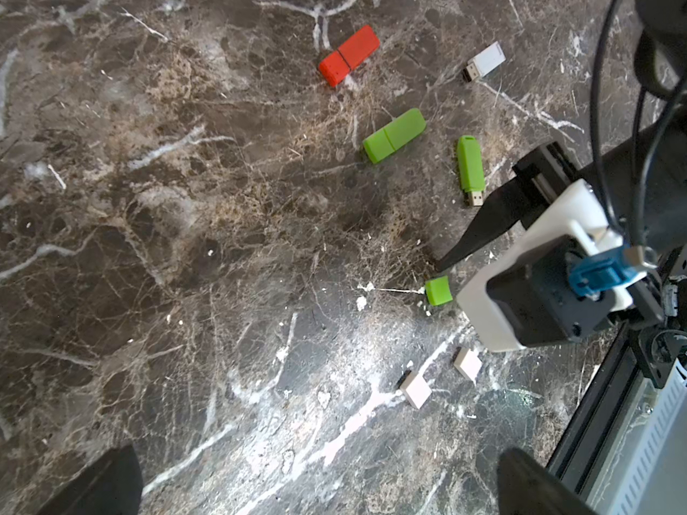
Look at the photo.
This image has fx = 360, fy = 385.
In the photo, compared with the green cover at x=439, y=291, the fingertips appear lower.
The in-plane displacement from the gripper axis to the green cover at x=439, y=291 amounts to 0.09 metres right and 0.05 metres down.
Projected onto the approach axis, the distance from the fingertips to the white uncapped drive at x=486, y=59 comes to 0.30 metres.
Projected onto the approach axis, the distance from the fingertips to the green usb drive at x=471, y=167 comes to 0.24 metres.
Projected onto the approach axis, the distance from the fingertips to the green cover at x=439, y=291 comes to 0.17 metres.
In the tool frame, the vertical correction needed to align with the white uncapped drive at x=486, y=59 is 0.09 metres up.
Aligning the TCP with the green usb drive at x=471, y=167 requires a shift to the right.
